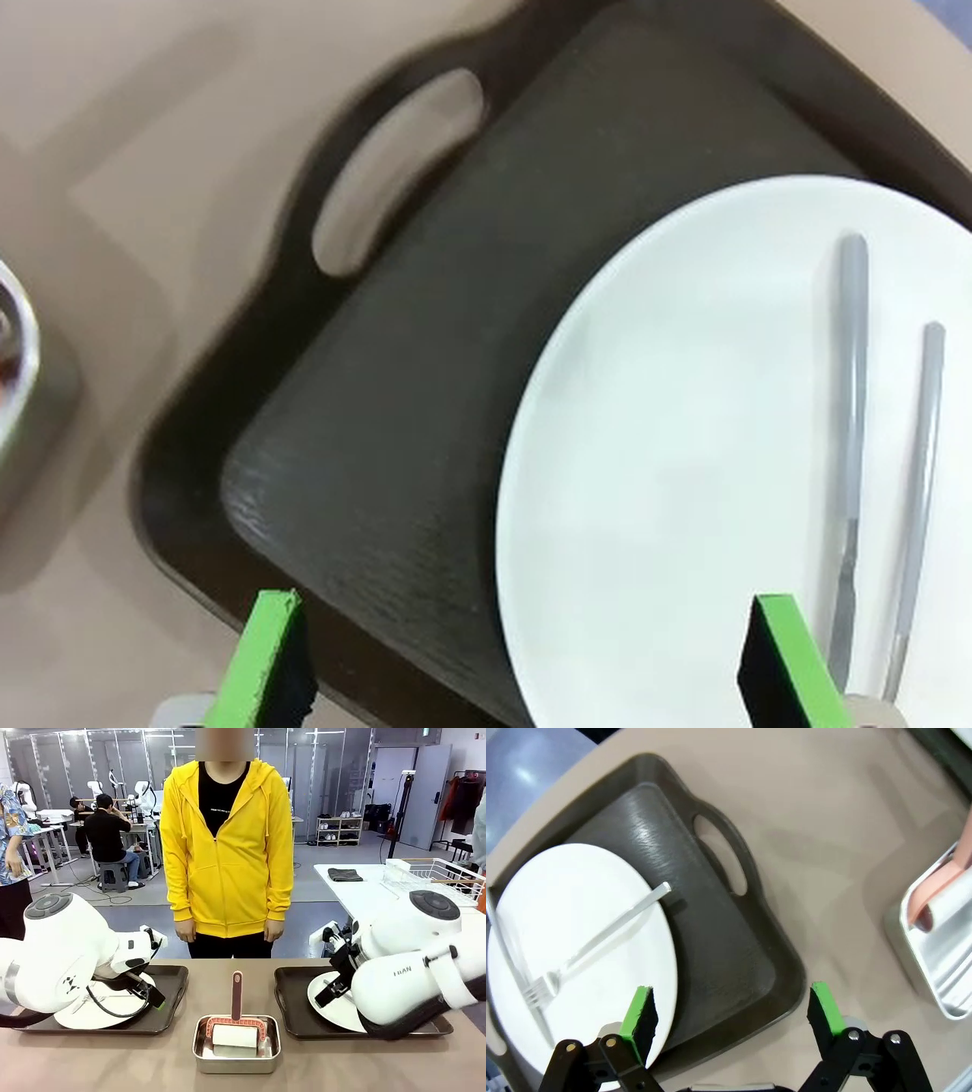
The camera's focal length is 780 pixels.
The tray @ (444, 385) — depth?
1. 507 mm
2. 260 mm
2.
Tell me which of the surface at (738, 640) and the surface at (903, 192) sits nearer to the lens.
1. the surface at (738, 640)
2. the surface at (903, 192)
1.
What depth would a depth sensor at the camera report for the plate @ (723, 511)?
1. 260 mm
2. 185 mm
1.
